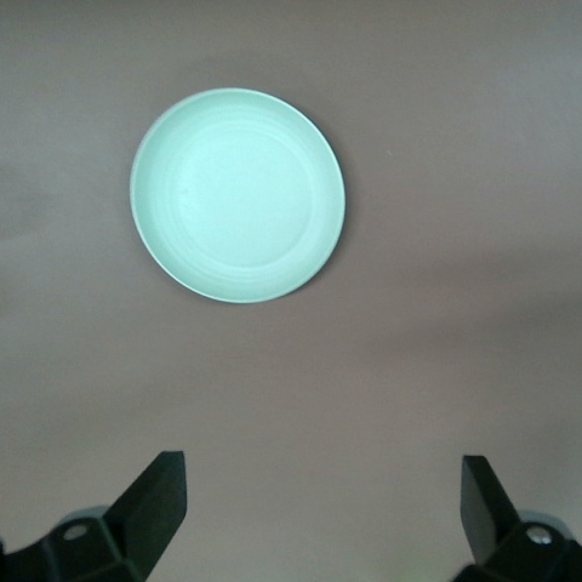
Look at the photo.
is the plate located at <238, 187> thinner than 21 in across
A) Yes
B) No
A
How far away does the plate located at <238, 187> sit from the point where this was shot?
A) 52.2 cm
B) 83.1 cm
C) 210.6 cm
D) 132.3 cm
A
